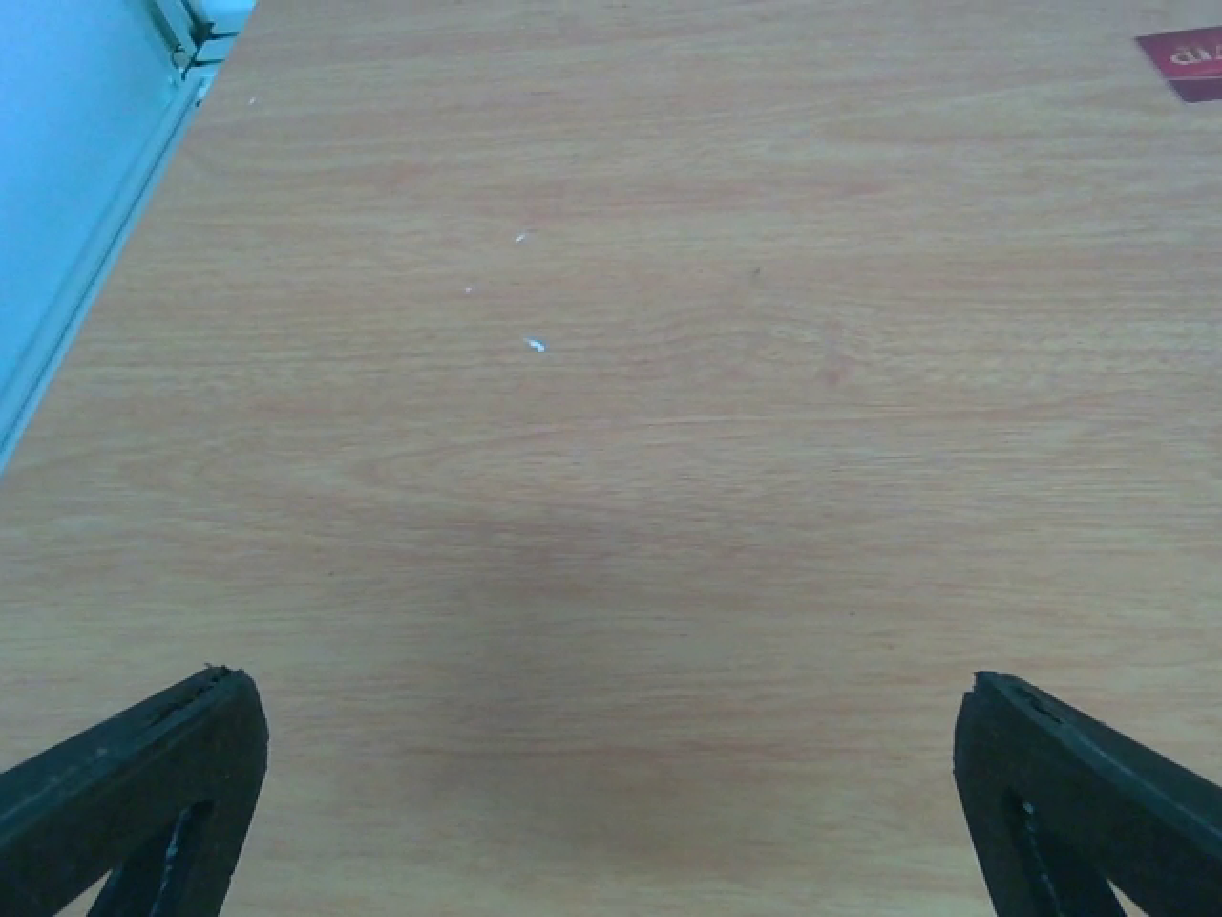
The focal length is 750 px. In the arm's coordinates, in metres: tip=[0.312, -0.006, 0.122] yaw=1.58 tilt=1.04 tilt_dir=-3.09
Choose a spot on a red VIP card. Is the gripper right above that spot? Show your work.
Red VIP card: pixel (1186, 58)
Spot straight below the gripper: (642, 837)
Error right in the image ≈ 0.254 m
Error up in the image ≈ 0.316 m
Image right, in the arm's axes = (cos(yaw), sin(yaw)) = (cos(1.58), sin(1.58)) = (-0.009, 1.000)
Image up, in the arm's axes = (-sin(yaw), cos(yaw)) = (-1.000, -0.009)
Move = error right × image right + error up × image up = 0.254 × (-0.009, 1.000) + 0.316 × (-1.000, -0.009) = (-0.318, 0.251) m
Target = tip + move = (0.312, -0.006) + (-0.318, 0.251) = (-0.006, 0.245) m
Distance to move = √((-0.318)² + 0.251²) = 0.405 m
Lined up (within 0.02 m)? 0.405 ≥ 0.02, so no
